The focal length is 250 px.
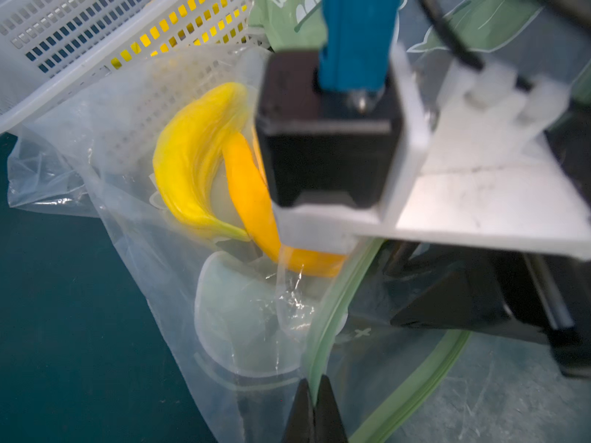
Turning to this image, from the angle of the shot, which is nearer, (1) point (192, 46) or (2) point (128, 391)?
(2) point (128, 391)

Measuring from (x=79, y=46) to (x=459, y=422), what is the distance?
22.11 inches

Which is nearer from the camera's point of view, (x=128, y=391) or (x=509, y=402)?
(x=509, y=402)

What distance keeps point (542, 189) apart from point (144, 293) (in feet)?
0.838

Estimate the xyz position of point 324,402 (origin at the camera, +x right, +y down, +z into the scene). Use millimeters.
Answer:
(9, 52, 74)

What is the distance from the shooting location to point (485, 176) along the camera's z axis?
2.24 inches

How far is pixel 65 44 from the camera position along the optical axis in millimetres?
359

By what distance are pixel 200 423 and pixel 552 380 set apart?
0.738 ft

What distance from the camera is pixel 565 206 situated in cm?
5.5

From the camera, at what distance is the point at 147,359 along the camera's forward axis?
0.201 metres

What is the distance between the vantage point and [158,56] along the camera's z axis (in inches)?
10.18

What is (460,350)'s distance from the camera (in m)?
0.138

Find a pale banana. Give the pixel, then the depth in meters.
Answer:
[189,169], 0.191 meters

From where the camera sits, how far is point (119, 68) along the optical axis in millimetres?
242

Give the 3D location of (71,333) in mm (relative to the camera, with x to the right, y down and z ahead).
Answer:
(-194, 92, 229)

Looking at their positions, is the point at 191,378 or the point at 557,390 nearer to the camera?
the point at 557,390

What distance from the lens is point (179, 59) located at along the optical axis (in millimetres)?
261

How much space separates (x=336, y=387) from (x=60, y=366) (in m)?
0.231
